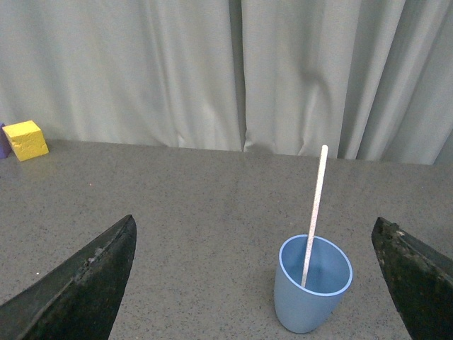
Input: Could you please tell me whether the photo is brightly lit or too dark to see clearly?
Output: The scene is evenly lit and bright enough to see clearly.
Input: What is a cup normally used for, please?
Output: Holding drinks
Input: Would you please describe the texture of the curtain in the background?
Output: It is plain with soft vertical folds.
Input: What is the remaining forward travel for the fingers to reach the cup seen at (311, 293)? Measure in inches. Use a full sentence.
Output: Along where the gripper points, the separation between its tips and the cup seen at (311, 293) is 4.0 inches.
Input: What is the two-direction offset between the gripper axis and the cup seen at (311, 293)? Measure in inches. Use a full sentence.
Output: Centering the claw on the cup seen at (311, 293) means moving it 2.9 inches to the right and 6.7 inches down.
